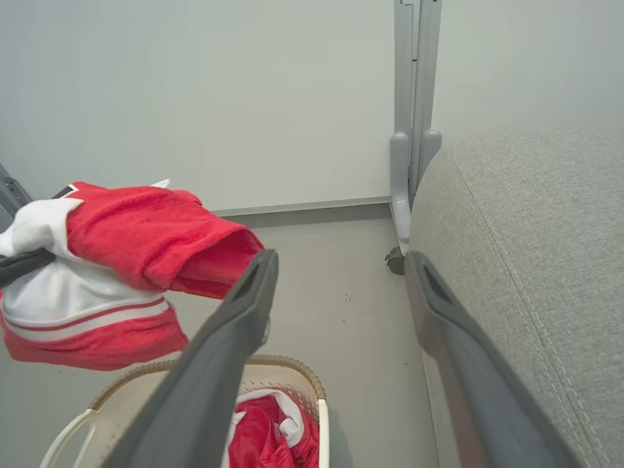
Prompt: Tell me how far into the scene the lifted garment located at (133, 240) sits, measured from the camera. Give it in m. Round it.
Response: 0.21 meters.

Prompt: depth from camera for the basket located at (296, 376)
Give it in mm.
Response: 399 millimeters.

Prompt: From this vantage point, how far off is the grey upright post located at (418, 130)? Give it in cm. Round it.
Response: 67 centimeters.

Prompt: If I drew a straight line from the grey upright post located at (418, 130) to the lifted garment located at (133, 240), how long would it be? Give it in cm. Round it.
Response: 61 centimeters.

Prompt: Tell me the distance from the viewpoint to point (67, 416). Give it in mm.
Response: 555 millimeters.

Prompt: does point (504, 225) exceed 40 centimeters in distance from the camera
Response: No.

